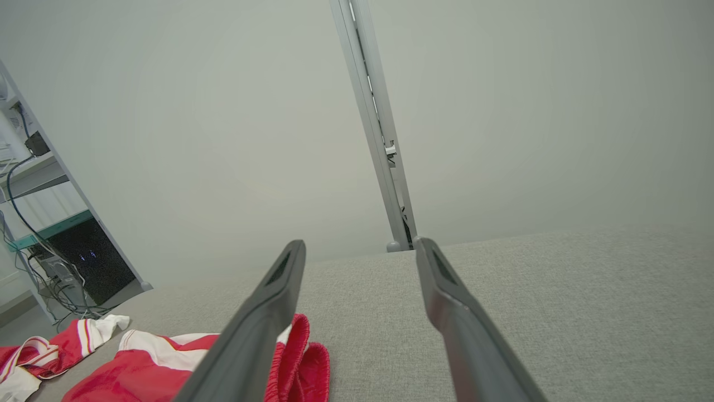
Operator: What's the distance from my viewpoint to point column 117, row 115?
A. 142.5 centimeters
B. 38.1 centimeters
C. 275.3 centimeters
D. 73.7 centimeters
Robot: D
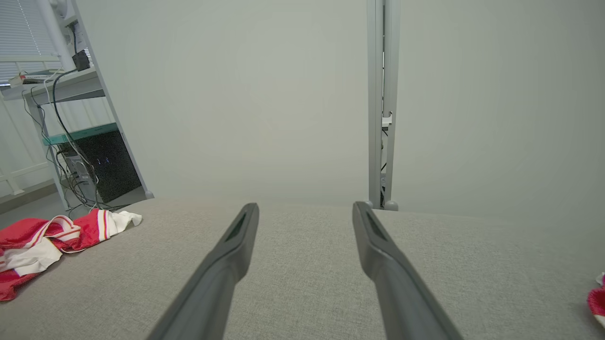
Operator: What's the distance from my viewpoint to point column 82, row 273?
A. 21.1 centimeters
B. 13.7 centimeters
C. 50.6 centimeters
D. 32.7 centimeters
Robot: D
